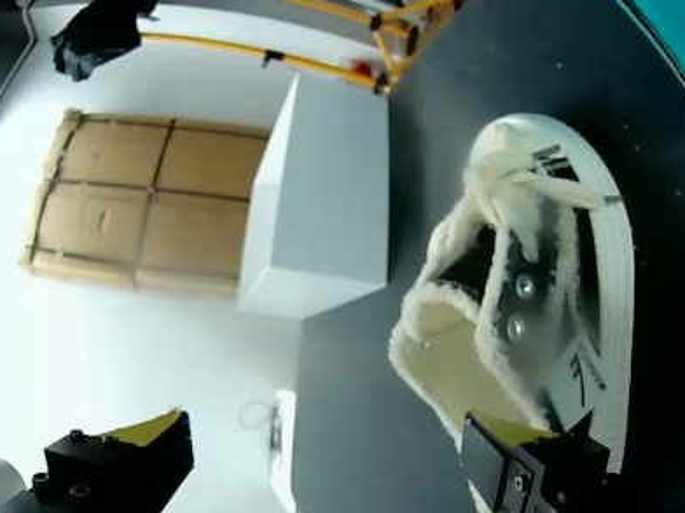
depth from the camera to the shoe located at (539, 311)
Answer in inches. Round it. 5 in
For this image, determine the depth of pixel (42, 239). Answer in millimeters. 1204 mm
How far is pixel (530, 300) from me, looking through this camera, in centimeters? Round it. 14 cm
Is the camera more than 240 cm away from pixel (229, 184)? no
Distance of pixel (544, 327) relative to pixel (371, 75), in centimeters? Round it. 230 cm
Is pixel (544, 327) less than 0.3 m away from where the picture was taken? yes
